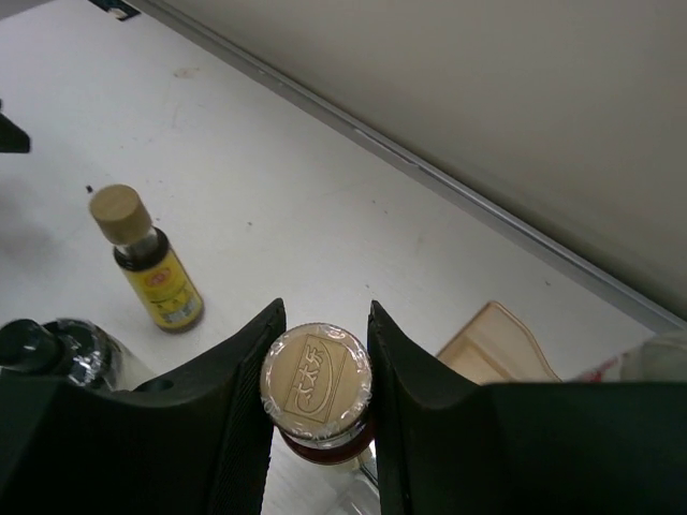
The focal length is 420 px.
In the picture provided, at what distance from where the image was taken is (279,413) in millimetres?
98

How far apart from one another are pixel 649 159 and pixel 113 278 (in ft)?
1.60

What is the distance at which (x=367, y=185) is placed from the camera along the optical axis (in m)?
0.47

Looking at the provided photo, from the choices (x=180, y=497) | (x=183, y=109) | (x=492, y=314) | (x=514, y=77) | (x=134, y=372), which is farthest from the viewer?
(x=183, y=109)

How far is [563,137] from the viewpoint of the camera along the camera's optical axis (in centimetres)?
39.1

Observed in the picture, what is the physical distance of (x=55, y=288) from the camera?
0.38 metres

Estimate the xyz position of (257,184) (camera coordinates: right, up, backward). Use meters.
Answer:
(-0.094, 0.087, -0.457)

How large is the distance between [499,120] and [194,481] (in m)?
0.44

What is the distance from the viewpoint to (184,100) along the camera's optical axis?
51.8 cm

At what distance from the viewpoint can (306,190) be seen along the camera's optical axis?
45.6 cm

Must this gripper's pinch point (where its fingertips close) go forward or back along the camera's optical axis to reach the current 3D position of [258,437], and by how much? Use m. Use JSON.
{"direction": "back", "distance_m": 0.045}

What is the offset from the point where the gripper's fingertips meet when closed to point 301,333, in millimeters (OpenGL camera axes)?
(-4, -1, 45)

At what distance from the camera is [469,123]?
0.45 metres

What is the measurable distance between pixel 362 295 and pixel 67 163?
351 millimetres

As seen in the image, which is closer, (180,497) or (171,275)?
(180,497)

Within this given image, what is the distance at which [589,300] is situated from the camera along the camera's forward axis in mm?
410

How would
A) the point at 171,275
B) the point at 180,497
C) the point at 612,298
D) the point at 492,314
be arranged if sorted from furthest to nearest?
the point at 612,298 > the point at 492,314 > the point at 171,275 > the point at 180,497

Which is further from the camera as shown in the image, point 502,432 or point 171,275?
point 171,275

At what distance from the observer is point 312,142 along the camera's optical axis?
497mm

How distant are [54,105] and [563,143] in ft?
1.86

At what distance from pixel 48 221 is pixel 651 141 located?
55.5 centimetres

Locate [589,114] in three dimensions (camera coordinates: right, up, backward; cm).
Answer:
(21.5, 13.1, -36.3)

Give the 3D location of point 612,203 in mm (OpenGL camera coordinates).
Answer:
(260, 58, -402)

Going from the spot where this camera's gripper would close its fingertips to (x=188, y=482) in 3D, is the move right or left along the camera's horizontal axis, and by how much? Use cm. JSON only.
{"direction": "left", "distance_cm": 1.8}

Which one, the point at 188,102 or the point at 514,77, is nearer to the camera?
the point at 514,77

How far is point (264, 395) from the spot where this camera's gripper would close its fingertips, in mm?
54

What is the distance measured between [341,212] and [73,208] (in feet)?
0.90
